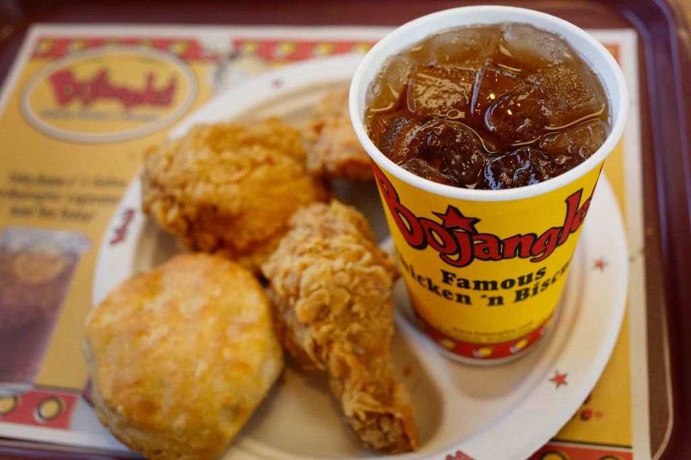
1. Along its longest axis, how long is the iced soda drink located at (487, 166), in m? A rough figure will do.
Approx. 0.12m.
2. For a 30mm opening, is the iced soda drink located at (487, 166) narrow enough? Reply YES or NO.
NO.
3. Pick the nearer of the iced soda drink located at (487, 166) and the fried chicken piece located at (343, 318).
The iced soda drink.
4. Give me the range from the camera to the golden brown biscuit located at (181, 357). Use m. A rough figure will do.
Approx. 0.34m.
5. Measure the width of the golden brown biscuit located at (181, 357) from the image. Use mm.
Approx. 81mm.
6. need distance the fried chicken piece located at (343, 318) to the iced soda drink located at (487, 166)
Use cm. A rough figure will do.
Approx. 9cm.
